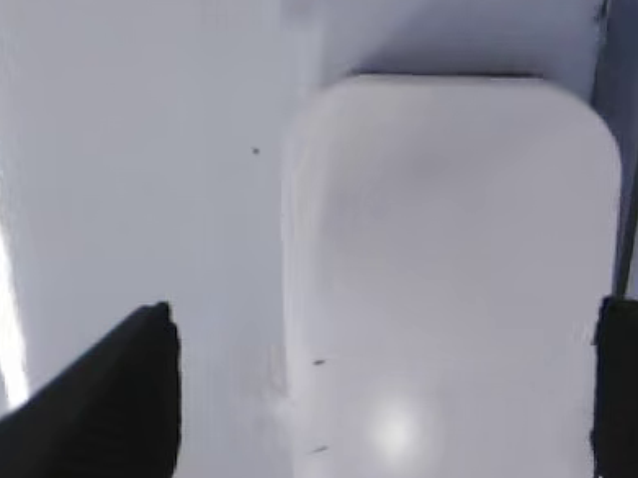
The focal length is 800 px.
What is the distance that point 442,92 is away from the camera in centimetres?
14.1

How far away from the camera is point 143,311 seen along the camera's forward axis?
0.117 metres

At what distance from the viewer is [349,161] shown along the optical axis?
0.489ft

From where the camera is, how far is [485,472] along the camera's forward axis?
0.178 m

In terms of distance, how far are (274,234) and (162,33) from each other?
0.168 ft

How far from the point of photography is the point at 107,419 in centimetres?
9.6

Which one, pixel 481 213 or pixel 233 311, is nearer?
pixel 481 213

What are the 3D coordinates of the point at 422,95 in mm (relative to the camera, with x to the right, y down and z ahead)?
(19, -26, 142)

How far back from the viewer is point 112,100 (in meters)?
0.179

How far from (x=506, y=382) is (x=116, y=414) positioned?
0.091 metres

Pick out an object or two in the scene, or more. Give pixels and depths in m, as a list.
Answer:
- white block (449, 329): 0.161 m

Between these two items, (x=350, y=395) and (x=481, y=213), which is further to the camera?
(x=350, y=395)

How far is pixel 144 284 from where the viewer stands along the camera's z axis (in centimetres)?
20.1

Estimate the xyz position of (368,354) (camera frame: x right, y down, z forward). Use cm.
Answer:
(1.0, 2.4, 16.8)

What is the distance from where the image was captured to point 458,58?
0.161 meters

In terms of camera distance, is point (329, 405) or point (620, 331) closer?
point (620, 331)

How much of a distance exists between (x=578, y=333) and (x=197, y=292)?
0.300 ft

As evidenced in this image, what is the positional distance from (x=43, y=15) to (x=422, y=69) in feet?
0.264
